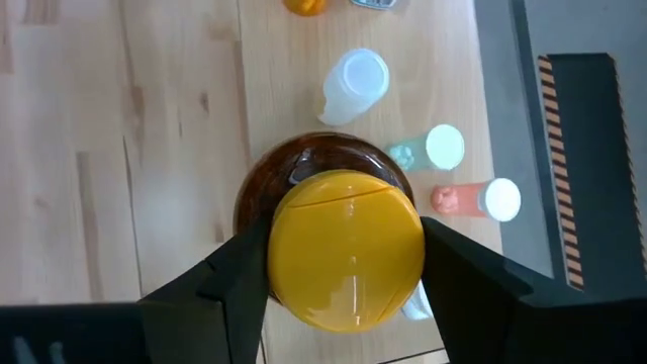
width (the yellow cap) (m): 0.045
